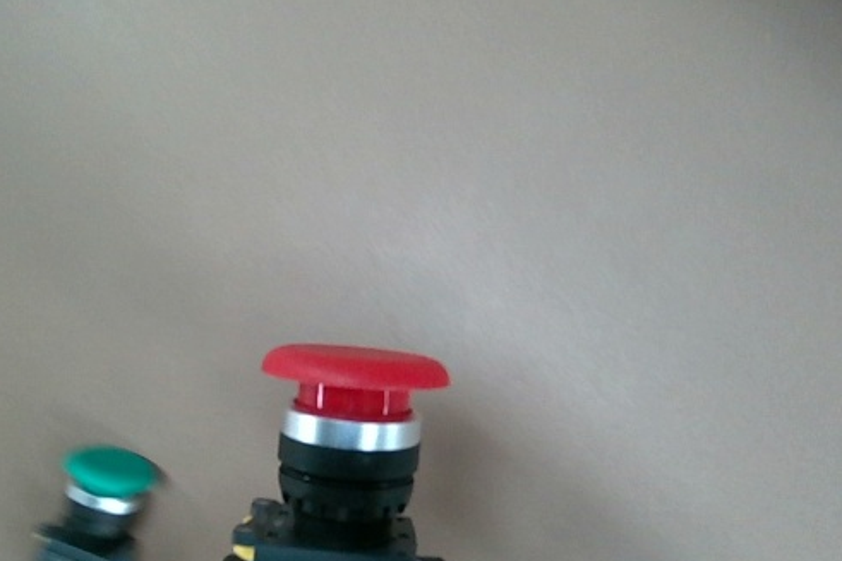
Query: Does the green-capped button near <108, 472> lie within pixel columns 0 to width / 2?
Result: yes
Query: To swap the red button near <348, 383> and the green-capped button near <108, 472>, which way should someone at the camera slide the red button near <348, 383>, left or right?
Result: left
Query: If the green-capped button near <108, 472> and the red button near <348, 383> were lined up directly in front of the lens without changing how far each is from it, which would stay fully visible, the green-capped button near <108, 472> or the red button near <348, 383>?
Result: the red button
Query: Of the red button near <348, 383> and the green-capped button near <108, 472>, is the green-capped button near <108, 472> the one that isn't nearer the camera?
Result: yes
